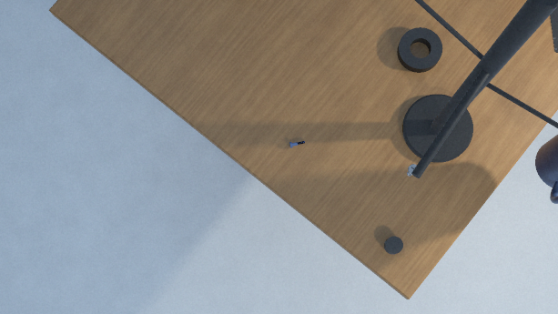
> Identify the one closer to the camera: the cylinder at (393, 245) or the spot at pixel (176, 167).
the cylinder at (393, 245)
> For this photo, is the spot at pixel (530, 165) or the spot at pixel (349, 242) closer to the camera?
the spot at pixel (349, 242)
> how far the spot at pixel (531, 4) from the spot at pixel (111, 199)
approx. 130.5 cm
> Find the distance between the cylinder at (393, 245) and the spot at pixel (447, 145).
approx. 17.3 cm
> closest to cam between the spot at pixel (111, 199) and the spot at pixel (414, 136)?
the spot at pixel (414, 136)
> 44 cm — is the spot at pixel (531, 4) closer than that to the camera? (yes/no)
no
